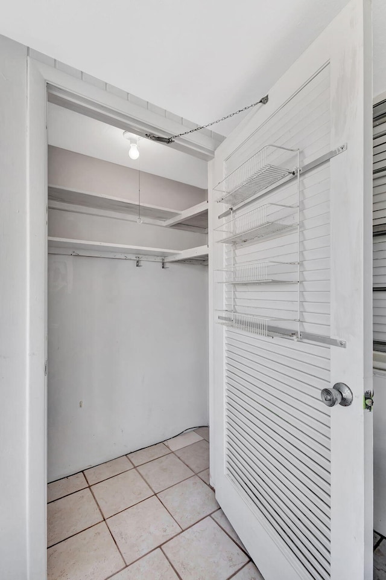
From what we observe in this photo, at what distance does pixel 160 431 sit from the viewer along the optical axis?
7.52 ft

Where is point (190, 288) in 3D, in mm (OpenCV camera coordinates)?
(-21, -15, 2494)

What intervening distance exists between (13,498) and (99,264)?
143 cm

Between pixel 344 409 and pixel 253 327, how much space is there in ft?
1.61

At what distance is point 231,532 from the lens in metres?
1.44

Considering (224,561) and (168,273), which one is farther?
(168,273)

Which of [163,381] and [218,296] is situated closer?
[218,296]

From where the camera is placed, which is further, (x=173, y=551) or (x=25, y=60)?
(x=173, y=551)

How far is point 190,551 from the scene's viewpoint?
132 cm

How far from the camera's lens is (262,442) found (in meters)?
1.19

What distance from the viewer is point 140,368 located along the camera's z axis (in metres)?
2.20

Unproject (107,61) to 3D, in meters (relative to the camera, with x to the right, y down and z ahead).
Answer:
(-0.38, -1.01, 1.13)

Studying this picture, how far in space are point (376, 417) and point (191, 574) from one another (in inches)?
47.0

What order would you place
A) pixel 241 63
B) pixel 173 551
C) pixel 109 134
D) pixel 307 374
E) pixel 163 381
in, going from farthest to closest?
pixel 163 381, pixel 109 134, pixel 173 551, pixel 241 63, pixel 307 374

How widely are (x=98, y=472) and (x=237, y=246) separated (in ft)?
6.33

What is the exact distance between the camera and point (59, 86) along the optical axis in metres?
1.17

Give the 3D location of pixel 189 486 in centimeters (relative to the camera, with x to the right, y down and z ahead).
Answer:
(-2, 137, 178)

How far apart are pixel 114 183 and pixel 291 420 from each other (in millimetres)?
2044

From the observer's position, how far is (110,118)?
4.41ft

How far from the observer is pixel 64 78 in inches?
46.3

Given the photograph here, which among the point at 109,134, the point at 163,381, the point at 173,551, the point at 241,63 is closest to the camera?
the point at 241,63

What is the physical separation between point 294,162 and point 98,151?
5.03ft

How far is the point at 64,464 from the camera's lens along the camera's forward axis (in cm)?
186
